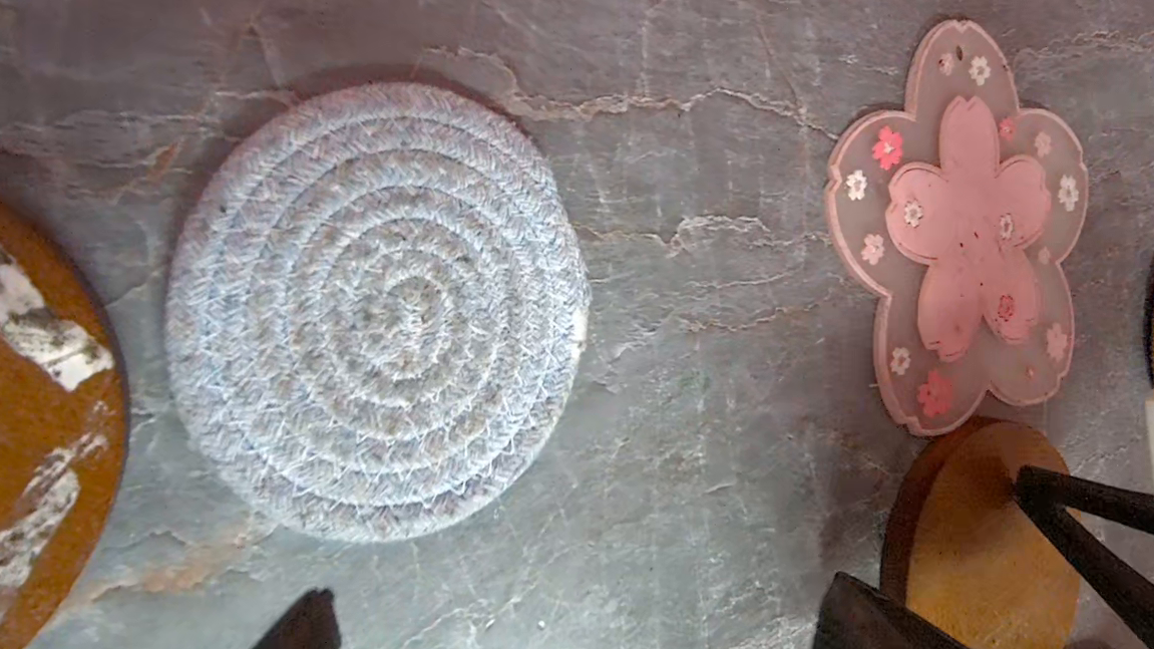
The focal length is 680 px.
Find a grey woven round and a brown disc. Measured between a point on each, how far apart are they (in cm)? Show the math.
Grey woven round: at (380, 309), depth ~ 17.1 cm
Brown disc: at (975, 560), depth ~ 25.8 cm
Gap across the image ~ 22.4 cm
Depth gap = 25.8 - 17.1 = 8.7 cm
Straight-line distance = sqrt(gap across the image**2 + depth gap**2) = sqrt(22.4**2 + 8.7**2) = 24.0 cm
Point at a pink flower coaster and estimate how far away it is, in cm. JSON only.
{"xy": [958, 246], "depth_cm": 27.2}
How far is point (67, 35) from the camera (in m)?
0.15
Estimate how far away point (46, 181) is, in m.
0.15
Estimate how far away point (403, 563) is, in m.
0.18
